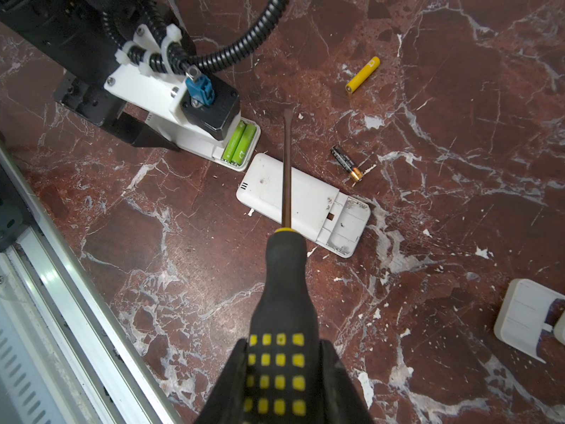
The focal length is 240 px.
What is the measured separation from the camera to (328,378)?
6.4 cm

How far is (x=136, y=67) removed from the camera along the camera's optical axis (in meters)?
0.18

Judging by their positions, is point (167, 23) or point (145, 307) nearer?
point (167, 23)

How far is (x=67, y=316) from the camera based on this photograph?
0.854 ft

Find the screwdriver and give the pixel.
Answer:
[282,301]

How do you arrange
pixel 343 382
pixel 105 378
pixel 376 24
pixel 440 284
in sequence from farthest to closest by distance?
pixel 376 24 > pixel 105 378 > pixel 440 284 > pixel 343 382

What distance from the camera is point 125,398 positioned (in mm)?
238

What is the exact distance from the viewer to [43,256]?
0.909 ft

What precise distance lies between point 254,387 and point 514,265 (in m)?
0.27

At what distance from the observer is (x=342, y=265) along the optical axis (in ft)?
0.78

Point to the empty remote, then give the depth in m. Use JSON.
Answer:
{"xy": [314, 200], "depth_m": 0.233}

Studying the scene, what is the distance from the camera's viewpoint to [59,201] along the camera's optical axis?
0.29 m

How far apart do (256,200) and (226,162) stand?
56 millimetres

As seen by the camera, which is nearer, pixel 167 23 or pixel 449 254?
pixel 167 23

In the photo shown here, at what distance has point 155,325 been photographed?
0.25 metres

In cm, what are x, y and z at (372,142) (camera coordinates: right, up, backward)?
(9.4, 6.8, -25.3)

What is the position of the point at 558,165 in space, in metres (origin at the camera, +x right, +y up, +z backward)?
(0.261, 0.041, -0.228)

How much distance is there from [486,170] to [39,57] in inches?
22.52

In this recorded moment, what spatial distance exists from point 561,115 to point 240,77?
33.2cm
